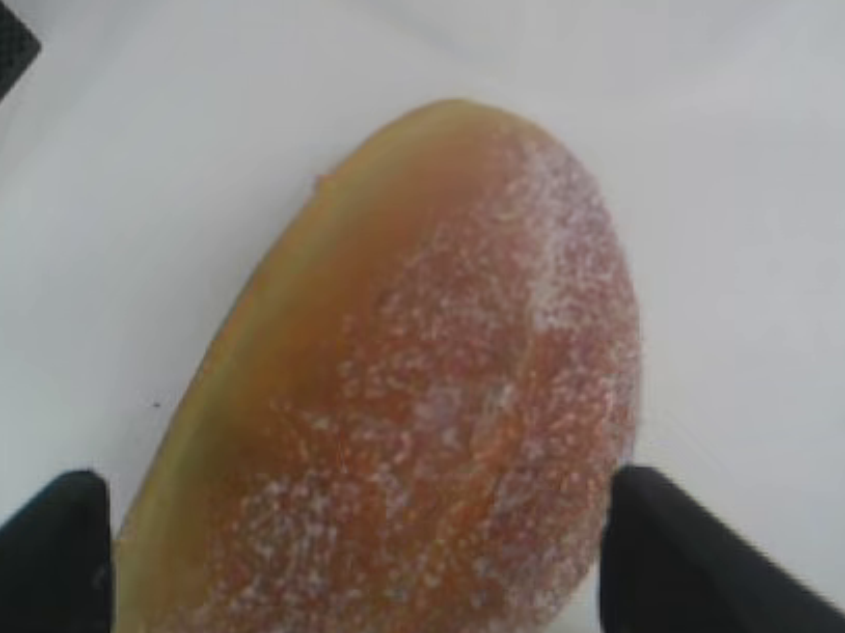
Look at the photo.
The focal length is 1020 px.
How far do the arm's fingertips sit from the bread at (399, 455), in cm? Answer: Roughly 2 centimetres
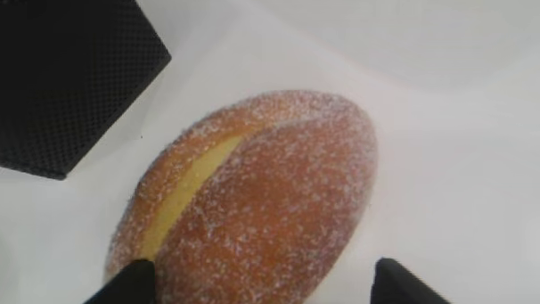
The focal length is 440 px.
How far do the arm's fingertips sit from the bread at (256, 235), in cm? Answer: Roughly 2 centimetres
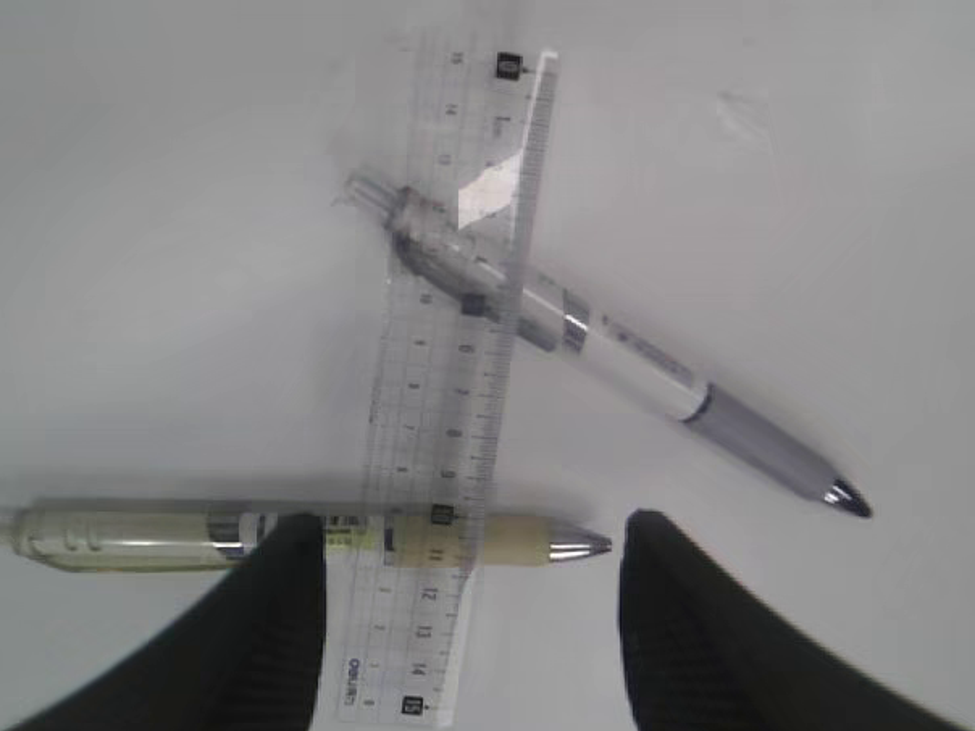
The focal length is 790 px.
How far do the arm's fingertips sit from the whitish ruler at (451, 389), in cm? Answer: Roughly 7 centimetres
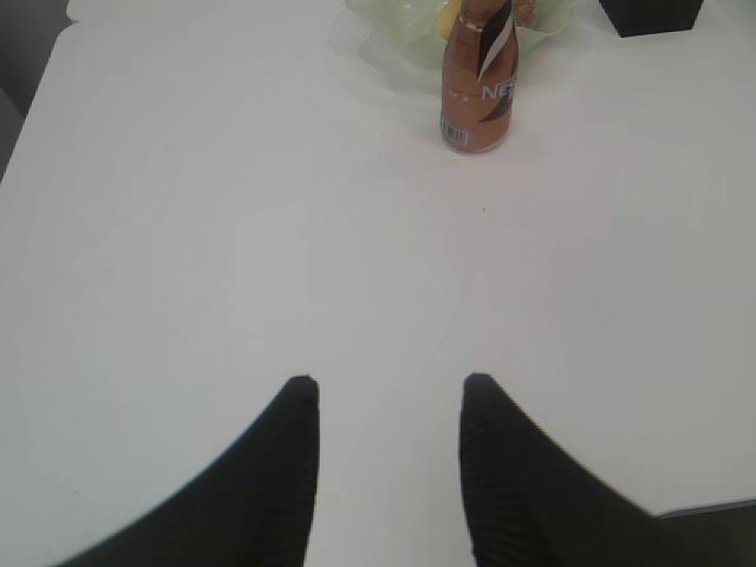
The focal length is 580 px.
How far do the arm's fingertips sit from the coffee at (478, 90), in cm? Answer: Roughly 36 centimetres
